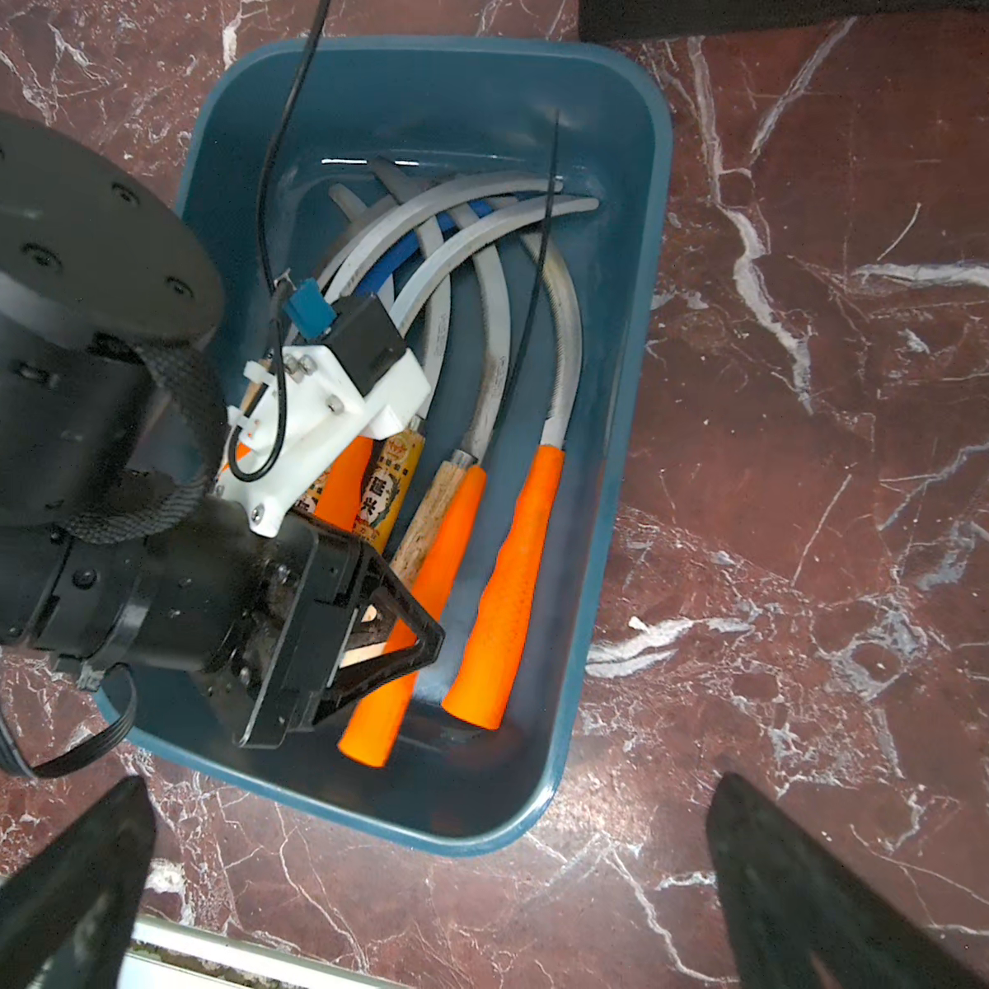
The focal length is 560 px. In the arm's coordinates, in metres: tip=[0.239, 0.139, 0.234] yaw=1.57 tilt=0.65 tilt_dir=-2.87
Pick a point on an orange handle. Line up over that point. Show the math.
Orange handle: at (480, 691)
Spot straight below the gripper: (506, 655)
Offset right in the image ≈ -0.014 m
Offset up in the image ≈ -0.018 m
Image right, in the arm's axes = (cos(yaw), sin(yaw)) = (cos(1.57), sin(1.57)) = (0.001, 1.000)
Image up, in the arm's axes = (-sin(yaw), cos(yaw)) = (-1.000, 0.001)
Move = offset right × image right + offset up × image up = -0.014 × (0.001, 1.000) + (-0.018) × (-1.000, 0.001) = (0.018, -0.014) m
New position = tip + move = (0.239, 0.139) + (0.018, -0.014) = (0.257, 0.125) m
Length of the move = √(0.018² + (-0.014)²) = 0.023 m
Lined up before the move (within 0.02 m)? 0.023 ≥ 0.02, so no
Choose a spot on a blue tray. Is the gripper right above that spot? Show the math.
Blue tray: at (448, 105)
Spot straight below the gripper: (506, 655)
Offset right in the image ≈ -0.026 m
Offset up in the image ≈ 0.281 m
Image right, in the arm's axes = (cos(yaw), sin(yaw)) = (cos(1.57), sin(1.57)) = (0.001, 1.000)
Image up, in the arm's axes = (-sin(yaw), cos(yaw)) = (-1.000, 0.001)
Move = offset right × image right + offset up × image up = -0.026 × (0.001, 1.000) + 0.281 × (-1.000, 0.001) = (-0.281, -0.026) m
New position = tip + move = (0.239, 0.139) + (-0.281, -0.026) = (-0.042, 0.113) m
Length of the move = √((-0.281)² + (-0.026)²) = 0.282 m
Lined up (within 0.02 m)? 0.282 ≥ 0.02, so no
